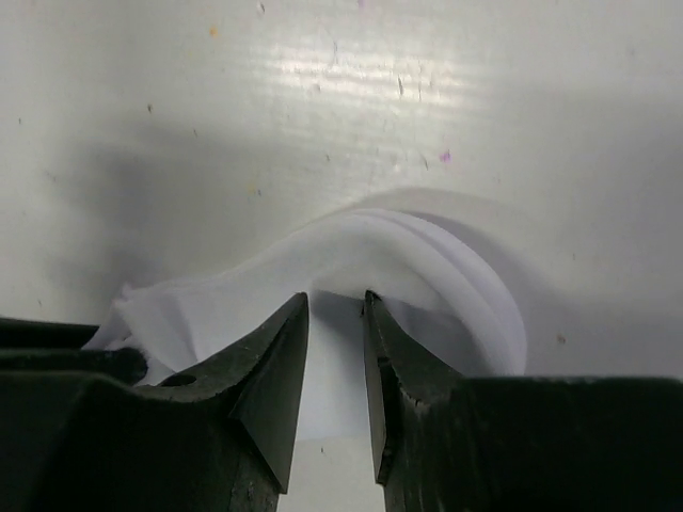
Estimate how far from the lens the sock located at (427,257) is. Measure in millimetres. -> approx. 138 mm
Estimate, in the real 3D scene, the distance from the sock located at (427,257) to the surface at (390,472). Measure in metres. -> approx. 0.085 m
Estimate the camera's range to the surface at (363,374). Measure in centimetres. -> approx. 16.0 cm
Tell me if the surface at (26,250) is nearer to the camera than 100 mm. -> no
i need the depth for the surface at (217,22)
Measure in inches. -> approx. 6.0 in
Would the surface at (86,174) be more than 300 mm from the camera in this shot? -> no
